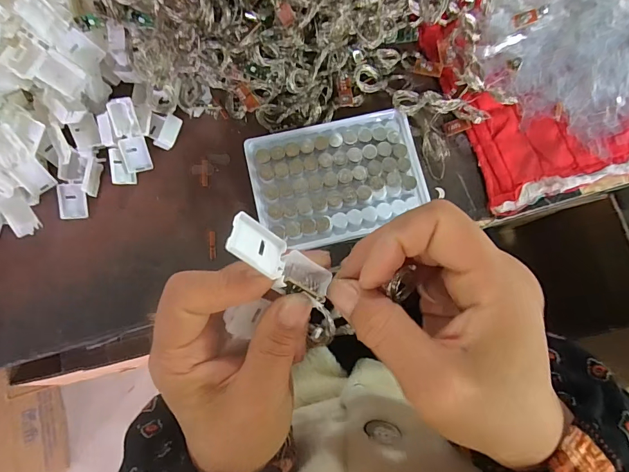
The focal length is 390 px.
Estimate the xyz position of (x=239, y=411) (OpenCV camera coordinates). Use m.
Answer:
(-0.034, 0.079, 0.177)

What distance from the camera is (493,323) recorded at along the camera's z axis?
150 mm

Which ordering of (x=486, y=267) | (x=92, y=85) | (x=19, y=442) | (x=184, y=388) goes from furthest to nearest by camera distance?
1. (x=19, y=442)
2. (x=92, y=85)
3. (x=184, y=388)
4. (x=486, y=267)

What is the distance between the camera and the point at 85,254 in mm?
316

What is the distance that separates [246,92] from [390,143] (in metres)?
0.118

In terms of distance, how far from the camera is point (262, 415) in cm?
17.8

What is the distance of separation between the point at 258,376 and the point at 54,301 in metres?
0.222

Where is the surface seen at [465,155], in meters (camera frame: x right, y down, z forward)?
(0.125, -0.066, 0.324)

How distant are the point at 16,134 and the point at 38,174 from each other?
0.106 ft

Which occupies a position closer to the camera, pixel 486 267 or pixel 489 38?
pixel 486 267

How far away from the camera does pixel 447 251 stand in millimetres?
156

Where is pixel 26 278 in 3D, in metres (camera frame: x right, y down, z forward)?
(-0.226, 0.033, 0.308)

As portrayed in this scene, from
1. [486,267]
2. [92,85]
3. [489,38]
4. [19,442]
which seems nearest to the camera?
[486,267]

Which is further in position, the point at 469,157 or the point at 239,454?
the point at 469,157

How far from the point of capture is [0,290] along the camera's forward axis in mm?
305

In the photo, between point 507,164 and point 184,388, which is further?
point 507,164

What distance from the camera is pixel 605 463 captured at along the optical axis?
163 millimetres

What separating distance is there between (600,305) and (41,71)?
0.982 meters

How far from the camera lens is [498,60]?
0.330 m

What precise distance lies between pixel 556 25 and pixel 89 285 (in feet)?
1.440

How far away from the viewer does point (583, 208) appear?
0.816 m

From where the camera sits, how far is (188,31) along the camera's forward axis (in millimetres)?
273

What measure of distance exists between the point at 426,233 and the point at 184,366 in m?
0.121
